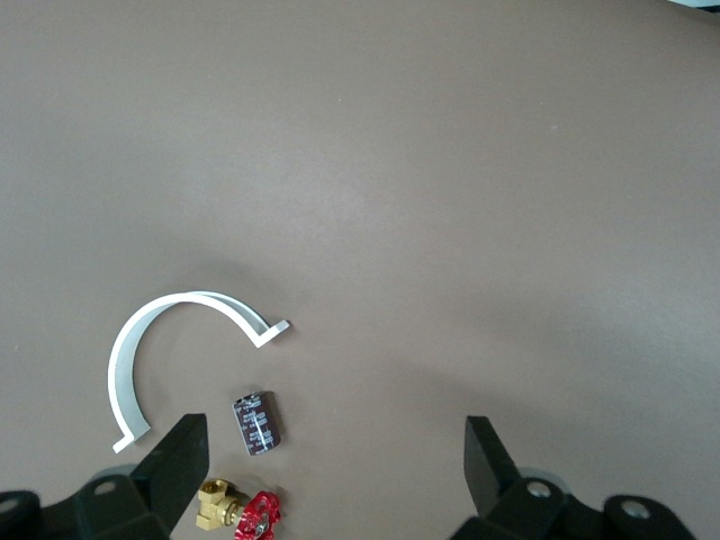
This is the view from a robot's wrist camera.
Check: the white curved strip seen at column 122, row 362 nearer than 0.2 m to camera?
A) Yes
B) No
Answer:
B) No
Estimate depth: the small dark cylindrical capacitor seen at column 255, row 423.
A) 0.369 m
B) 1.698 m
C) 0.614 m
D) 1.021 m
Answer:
A) 0.369 m
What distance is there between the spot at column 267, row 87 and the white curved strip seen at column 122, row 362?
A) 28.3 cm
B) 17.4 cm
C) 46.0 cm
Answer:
A) 28.3 cm
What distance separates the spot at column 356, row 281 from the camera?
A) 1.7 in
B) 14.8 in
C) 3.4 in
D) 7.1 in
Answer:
B) 14.8 in
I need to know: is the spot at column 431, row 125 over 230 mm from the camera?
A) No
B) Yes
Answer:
B) Yes
